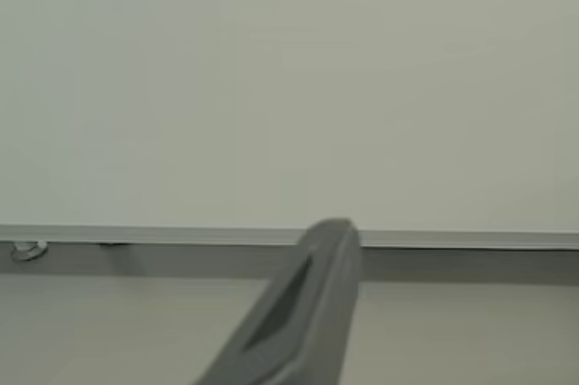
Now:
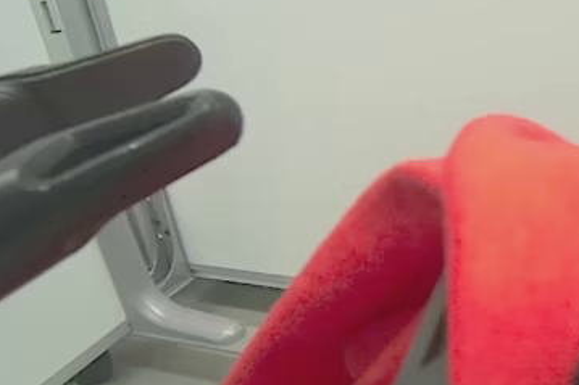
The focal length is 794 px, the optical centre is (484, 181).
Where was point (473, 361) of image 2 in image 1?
moved
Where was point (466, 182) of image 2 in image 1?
moved
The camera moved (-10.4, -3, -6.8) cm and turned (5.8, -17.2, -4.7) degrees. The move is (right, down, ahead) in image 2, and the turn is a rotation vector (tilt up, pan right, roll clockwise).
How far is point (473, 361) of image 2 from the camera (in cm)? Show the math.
In image 1: it moved, so can't triangulate
Estimated depth ≈ 7.6 cm
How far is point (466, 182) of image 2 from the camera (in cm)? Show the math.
In image 1: it moved, so can't triangulate
Estimated depth ≈ 9.6 cm
